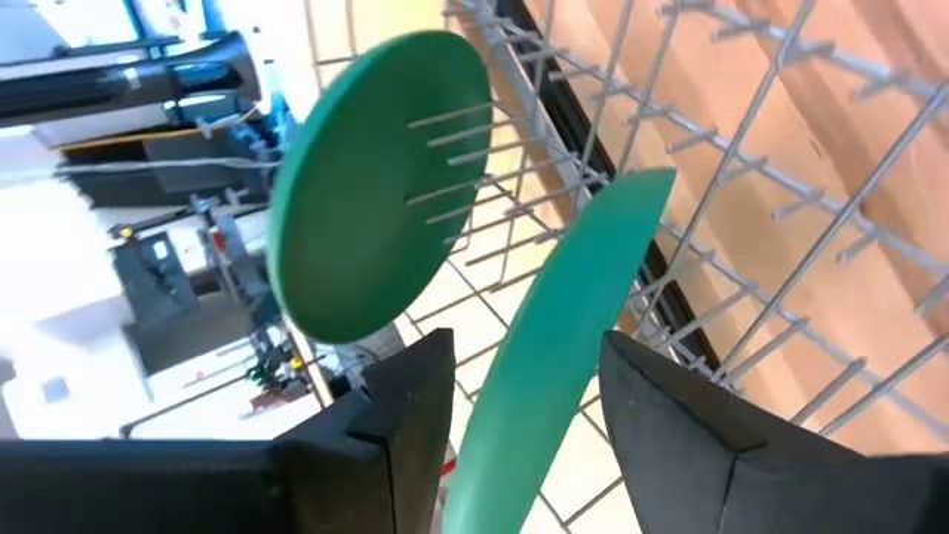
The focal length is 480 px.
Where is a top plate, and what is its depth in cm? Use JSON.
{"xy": [358, 252], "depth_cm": 36.7}
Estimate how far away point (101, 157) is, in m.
3.435
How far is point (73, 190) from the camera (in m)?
3.709
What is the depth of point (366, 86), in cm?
29.2
